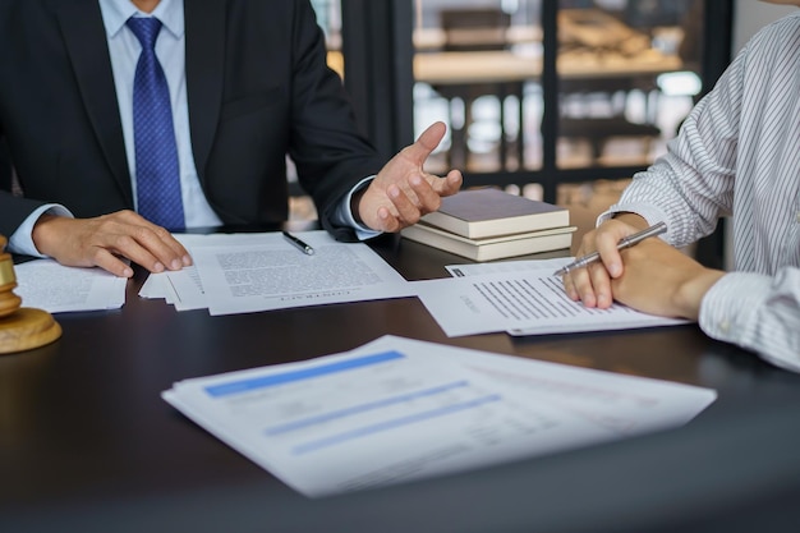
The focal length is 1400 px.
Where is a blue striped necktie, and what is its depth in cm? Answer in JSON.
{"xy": [153, 134], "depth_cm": 210.4}
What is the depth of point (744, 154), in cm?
173.5
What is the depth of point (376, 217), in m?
1.793
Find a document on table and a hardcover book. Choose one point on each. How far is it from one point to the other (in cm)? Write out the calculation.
Document on table: pixel (419, 413), depth ≈ 114.1 cm
Hardcover book: pixel (491, 242), depth ≈ 167.2 cm
Difference across the image ≈ 17.5 cm
Depth difference = 167.2 − 114.1 = 53.1 cm
Straight-line distance = √(difference across the image² + depth difference²) = √(17.5² + 53.1²) = 55.9 cm
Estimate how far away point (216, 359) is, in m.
1.326
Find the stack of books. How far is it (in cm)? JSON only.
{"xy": [493, 225], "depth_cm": 168.1}
